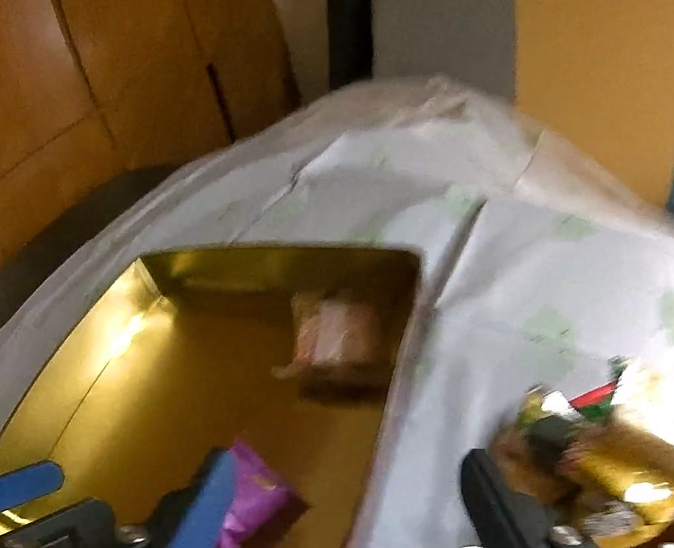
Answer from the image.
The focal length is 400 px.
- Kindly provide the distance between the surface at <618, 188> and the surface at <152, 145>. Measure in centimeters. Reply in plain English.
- The surface at <618, 188> and the surface at <152, 145> are 113.6 cm apart.
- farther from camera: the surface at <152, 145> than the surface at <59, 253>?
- Yes.
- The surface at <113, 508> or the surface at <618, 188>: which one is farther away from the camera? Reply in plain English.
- Of the surface at <113, 508> and the surface at <618, 188>, the more distant from the viewpoint is the surface at <618, 188>.
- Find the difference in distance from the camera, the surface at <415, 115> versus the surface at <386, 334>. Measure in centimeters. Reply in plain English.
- The depth gap between the surface at <386, 334> and the farther surface at <415, 115> is 44.8 cm.
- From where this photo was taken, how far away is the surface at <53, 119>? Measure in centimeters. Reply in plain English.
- The camera sees the surface at <53, 119> at a depth of 73.4 cm.
